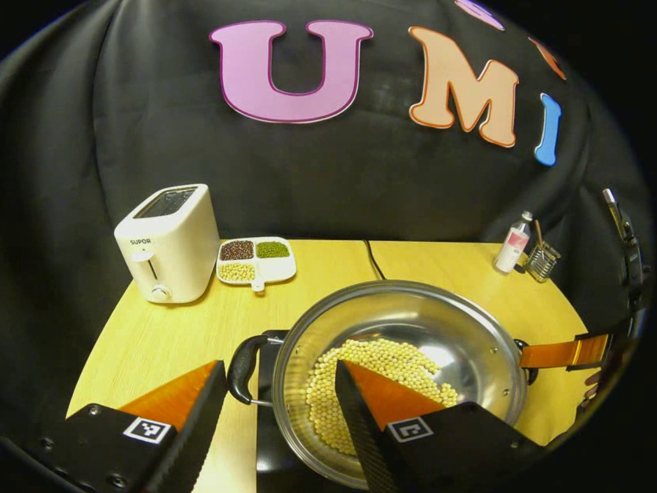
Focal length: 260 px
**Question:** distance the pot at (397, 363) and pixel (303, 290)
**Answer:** Roughly 0.223 metres.

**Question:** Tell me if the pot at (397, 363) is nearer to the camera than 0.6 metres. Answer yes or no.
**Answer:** Yes.

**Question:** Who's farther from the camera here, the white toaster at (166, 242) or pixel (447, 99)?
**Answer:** Pixel (447, 99).

